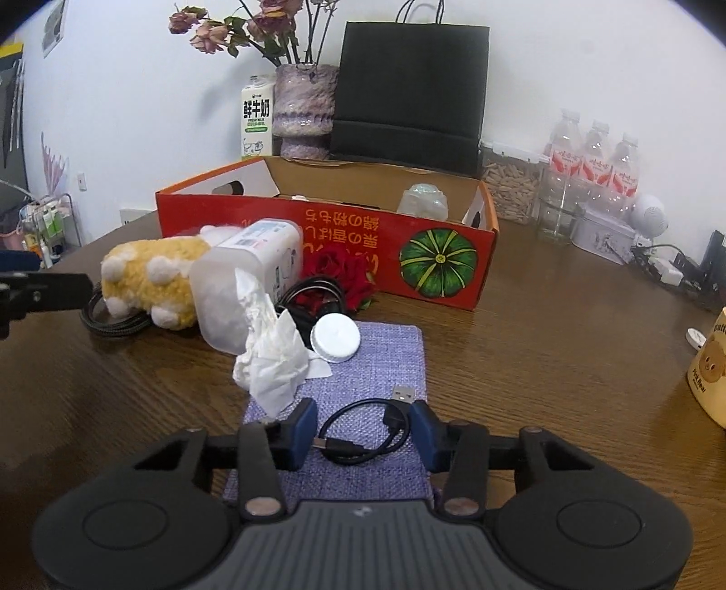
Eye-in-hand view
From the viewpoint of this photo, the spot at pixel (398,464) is 150mm away.
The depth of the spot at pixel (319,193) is 477mm.
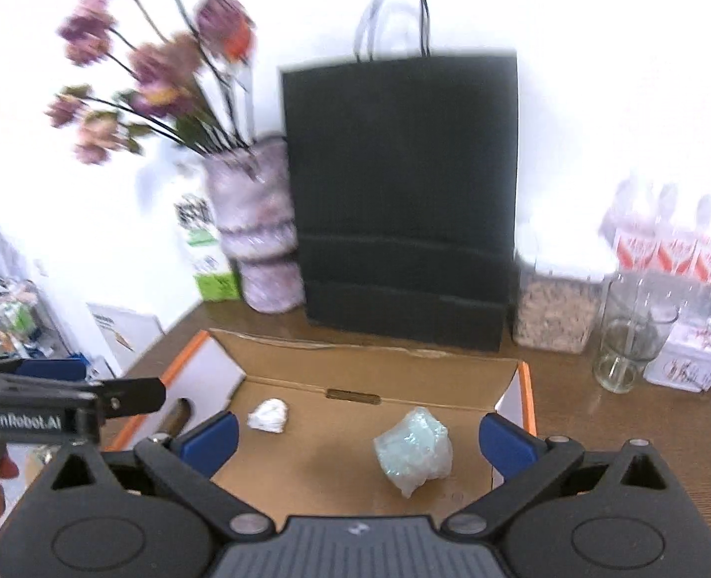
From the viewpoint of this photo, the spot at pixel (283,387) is 398mm away.
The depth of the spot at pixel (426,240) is 392mm.
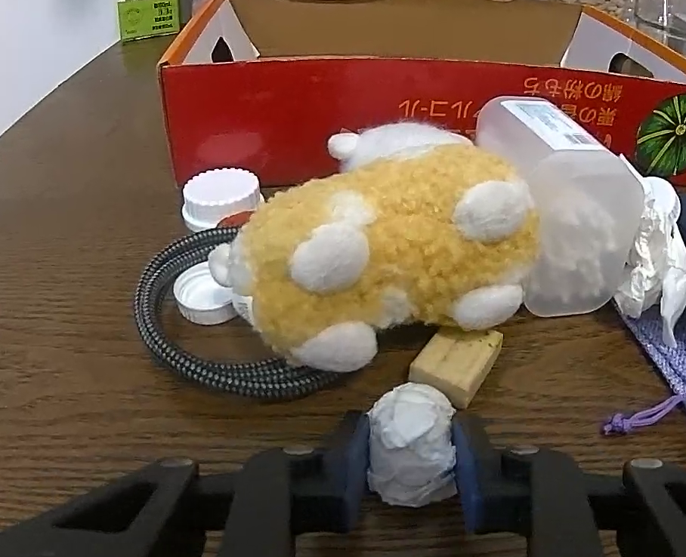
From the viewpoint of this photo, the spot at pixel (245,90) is 263mm away.
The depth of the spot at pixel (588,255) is 200mm.
